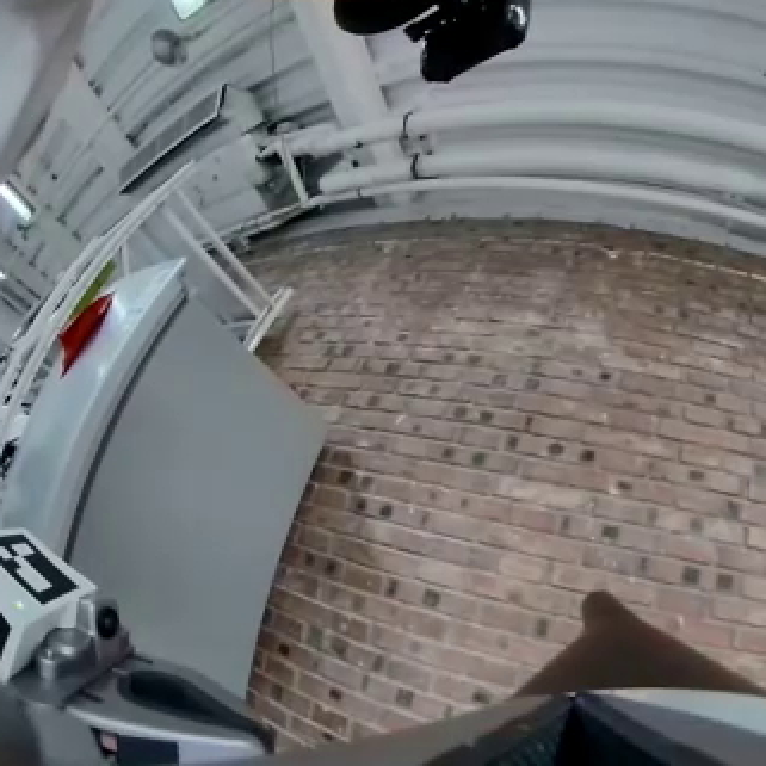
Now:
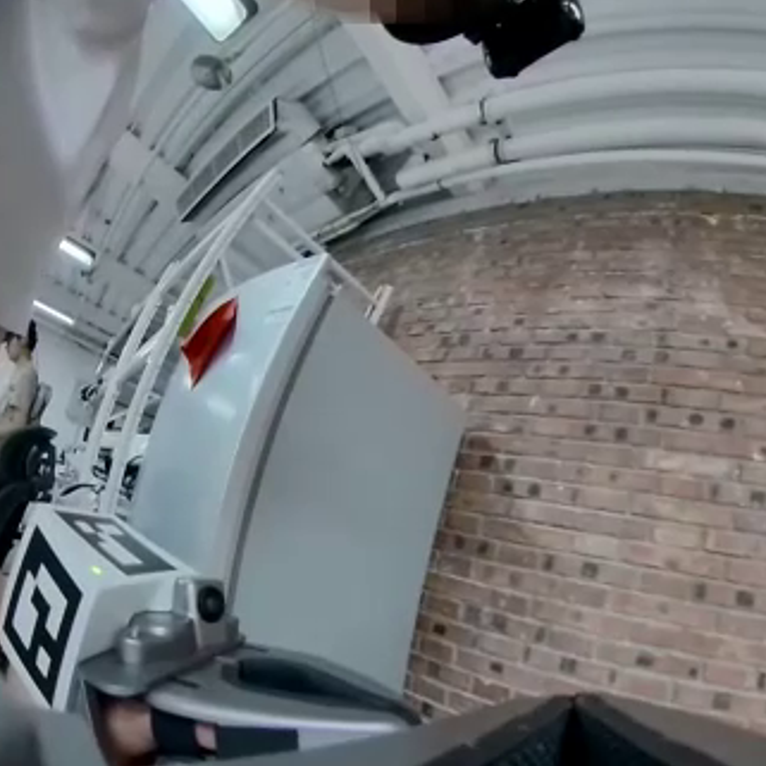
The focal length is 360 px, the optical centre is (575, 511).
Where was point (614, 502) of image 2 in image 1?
[463, 528]
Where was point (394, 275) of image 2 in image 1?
[302, 278]
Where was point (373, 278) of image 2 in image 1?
[282, 279]
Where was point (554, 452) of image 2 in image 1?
[411, 472]
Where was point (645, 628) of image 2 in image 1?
[483, 663]
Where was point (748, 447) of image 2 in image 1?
[605, 480]
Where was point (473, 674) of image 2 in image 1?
[314, 699]
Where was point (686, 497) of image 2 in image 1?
[535, 528]
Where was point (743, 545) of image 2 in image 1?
[589, 581]
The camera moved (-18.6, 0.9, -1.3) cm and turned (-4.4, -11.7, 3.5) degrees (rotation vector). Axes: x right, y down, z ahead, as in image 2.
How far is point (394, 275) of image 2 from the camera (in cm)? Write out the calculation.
Same point in image 1: (302, 278)
Lens distortion: too large to triangulate
Depth ≈ 131.9 cm
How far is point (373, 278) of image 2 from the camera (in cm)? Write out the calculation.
Same point in image 1: (282, 279)
Lens distortion: too large to triangulate
Depth ≈ 136.5 cm
